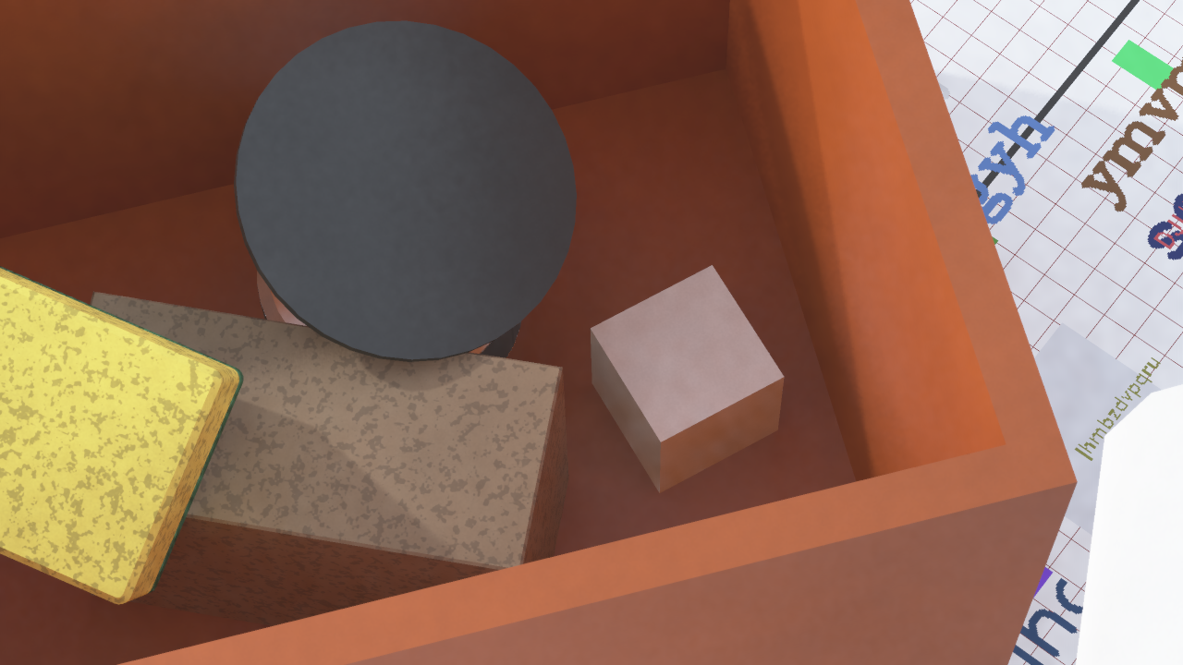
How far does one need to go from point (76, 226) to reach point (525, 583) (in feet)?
1.104

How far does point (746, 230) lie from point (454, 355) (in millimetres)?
158

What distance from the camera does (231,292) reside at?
0.984m

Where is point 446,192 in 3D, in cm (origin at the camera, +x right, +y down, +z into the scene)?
(-4.3, -4.1, 87.6)

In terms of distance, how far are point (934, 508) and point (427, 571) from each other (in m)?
0.193

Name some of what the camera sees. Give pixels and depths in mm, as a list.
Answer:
- coaster (405, 191): 872 mm

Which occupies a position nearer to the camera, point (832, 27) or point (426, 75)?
point (832, 27)

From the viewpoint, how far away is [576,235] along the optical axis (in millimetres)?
991

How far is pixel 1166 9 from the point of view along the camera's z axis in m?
1.026

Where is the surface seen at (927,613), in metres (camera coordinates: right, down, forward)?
(0.089, 0.075, 0.789)

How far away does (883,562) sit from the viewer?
29.12 inches

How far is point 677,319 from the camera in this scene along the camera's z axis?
0.929 m

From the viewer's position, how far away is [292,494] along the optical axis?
855 mm

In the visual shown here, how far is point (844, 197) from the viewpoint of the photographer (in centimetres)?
85.7

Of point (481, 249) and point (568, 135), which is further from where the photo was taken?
point (568, 135)

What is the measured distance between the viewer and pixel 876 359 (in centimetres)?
86.8

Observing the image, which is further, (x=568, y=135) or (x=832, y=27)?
(x=568, y=135)

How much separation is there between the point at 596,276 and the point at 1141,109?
0.196 m
